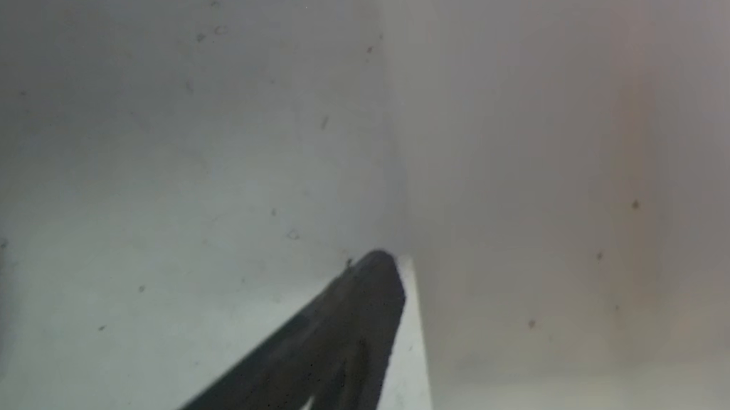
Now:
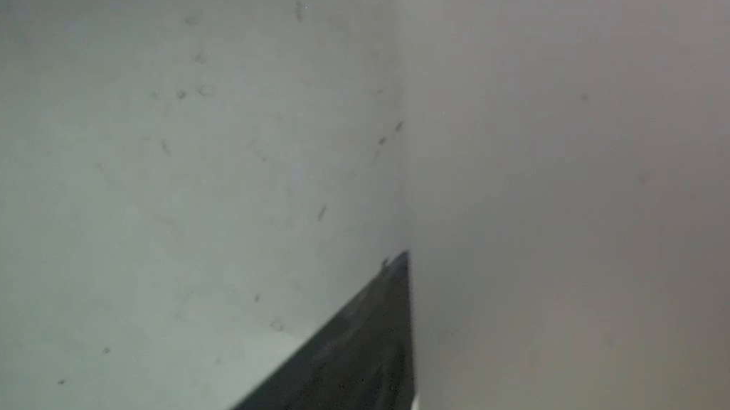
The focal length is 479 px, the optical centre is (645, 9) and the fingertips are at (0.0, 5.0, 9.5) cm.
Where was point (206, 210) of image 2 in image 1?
[225, 137]
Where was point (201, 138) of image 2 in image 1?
[218, 72]
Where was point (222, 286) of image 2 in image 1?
[242, 207]
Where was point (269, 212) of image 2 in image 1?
[278, 129]
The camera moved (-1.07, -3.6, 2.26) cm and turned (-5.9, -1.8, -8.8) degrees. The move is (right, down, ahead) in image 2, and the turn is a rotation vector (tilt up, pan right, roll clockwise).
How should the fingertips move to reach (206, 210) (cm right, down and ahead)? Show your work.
Match in image 1: (225, 137)
Lens distortion: small
Corrected for the turn = (225, 137) rotated by (5.9, 1.8, 8.8) degrees = (247, 22)
Disparity in y = 22 - 210 = -188 px
Pixels from centre = 22 - 9 = 13 px
Depth = (focal length * move down - pixels from centre * move ahead) / disparity = (479 * (-3.6) - 13 * 2.26) / (-188) = (-1724.4 - 29.38) / (-188) = -1753.78 / (-188) = 9.3 cm
Right of the camera ≈ -8.6 cm
Down from the camera ≈ 3.7 cm
Offset = (right, down, depth) - fingertips = (-8.6, 3.7, 9.3) - (0.0, 5.0, 9.5) = (-8.6, -1.3, -0.2) cm
Would closing now pinch that exact spot? no
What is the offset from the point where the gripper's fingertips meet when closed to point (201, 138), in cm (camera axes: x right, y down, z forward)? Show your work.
Match in image 1: (218, 72)
Lens distortion: small
Corrected for the turn = (218, 72) rotated by (5.9, 1.8, 8.8) degrees = (244, -41)
Disparity in y = -41 - 138 = -179 px
Pixels from centre = -41 - 9 = -50 px
Depth = (focal length * move down - pixels from centre * move ahead) / disparity = (479 * (-3.6) - (-50) * 2.26) / (-179) = (-1724.4 - (-113)) / (-179) = -1611.4 / (-179) = 9.0 cm
Right of the camera = (x - centre x) * depth / focal length = (201 - 645) * 9.0 / 479 = -8.3 cm
Down from the camera = (y - centre y) * depth / focal length = (138 - 9) * 9.0 / 479 = 2.4 cm
Offset = (right, down, depth) - fingertips = (-8.3, 2.4, 9.0) - (0.0, 5.0, 9.5) = (-8.3, -2.6, -0.5) cm
Would closing now pinch that exact spot? no
